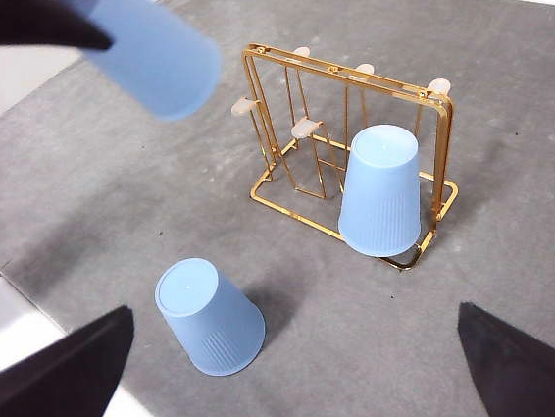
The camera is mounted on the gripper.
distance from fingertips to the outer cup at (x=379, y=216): 274 millimeters
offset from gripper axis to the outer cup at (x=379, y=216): 74 millimeters right, 71 millimeters down
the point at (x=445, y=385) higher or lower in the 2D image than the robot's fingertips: lower
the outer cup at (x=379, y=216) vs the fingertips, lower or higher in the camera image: higher
